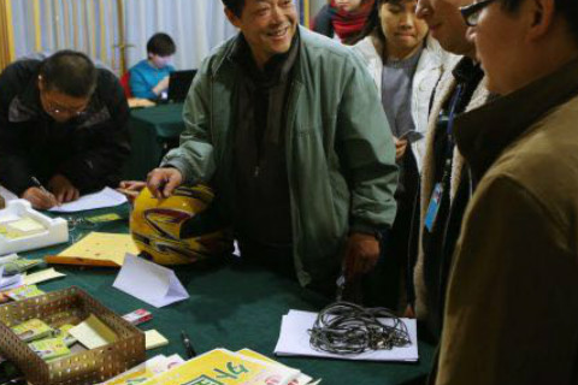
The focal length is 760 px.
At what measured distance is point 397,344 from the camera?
1.81m

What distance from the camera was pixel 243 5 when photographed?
2.37 meters

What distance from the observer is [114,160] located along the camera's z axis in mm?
3323

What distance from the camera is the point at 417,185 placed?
3.00 meters

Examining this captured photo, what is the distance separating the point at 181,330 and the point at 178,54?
6.09 m

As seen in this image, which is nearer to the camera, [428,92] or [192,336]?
[192,336]

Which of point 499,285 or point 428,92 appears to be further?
point 428,92

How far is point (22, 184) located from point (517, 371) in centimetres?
257

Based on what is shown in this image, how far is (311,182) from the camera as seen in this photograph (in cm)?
234

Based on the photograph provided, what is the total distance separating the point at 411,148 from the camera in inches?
120

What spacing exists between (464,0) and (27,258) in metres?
1.58

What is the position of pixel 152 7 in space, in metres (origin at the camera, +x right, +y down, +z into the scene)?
(-1.35, -1.82, 7.43)

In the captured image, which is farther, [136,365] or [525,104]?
[136,365]

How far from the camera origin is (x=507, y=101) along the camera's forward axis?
1023mm

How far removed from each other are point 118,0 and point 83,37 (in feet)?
1.58

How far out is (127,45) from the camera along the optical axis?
284 inches

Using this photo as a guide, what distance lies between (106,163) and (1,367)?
166 centimetres

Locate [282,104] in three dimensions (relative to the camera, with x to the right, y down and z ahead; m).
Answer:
(-0.02, -0.28, 2.38)

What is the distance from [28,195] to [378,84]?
5.12 feet

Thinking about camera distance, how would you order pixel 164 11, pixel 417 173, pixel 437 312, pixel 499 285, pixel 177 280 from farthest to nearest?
pixel 164 11 → pixel 417 173 → pixel 177 280 → pixel 437 312 → pixel 499 285

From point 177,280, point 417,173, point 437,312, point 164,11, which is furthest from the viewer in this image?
point 164,11

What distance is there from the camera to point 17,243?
249 cm

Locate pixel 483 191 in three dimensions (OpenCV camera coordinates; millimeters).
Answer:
(237, 0, 957)
